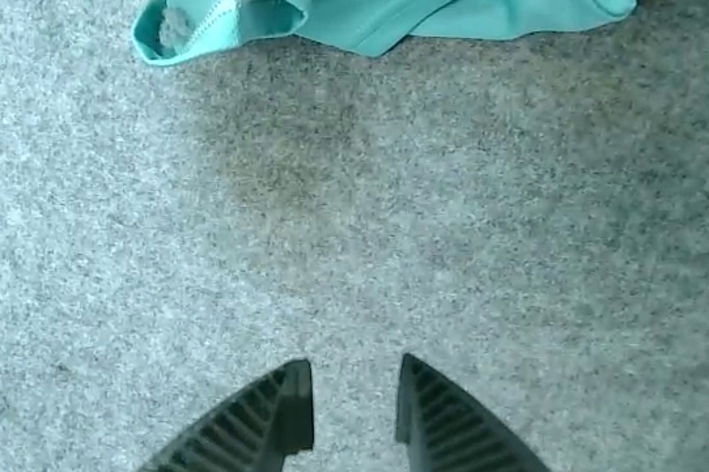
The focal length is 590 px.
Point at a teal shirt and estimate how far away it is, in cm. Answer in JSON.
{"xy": [386, 3], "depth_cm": 22.6}
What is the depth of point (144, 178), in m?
0.28
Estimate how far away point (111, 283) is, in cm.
28.8
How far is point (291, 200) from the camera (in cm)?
26.7
